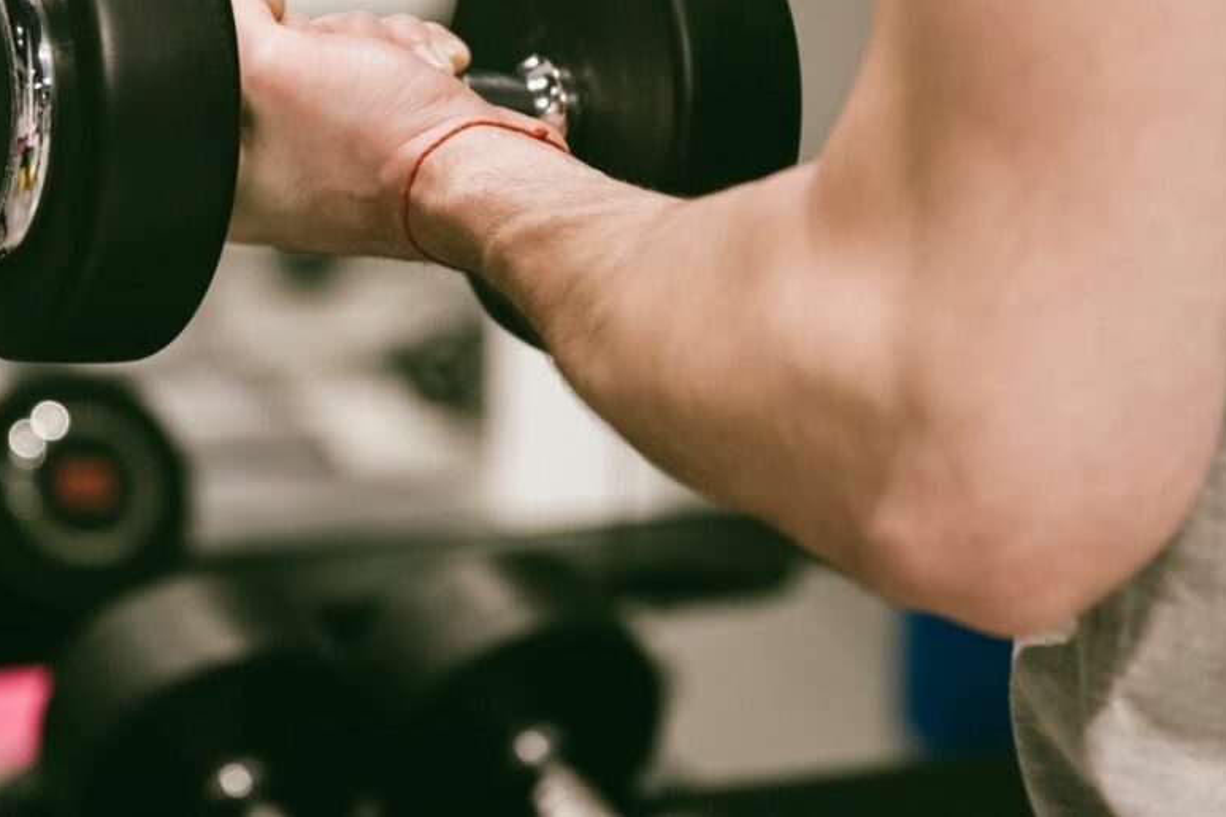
the dumbbell located at column 151, row 81 depth (from camera)	0.835 m.
camera range to the red string bracelet located at column 444, row 138	0.891 m.
the red string bracelet located at column 444, row 138 / the dumbbell located at column 151, row 81 distance	0.103 m.
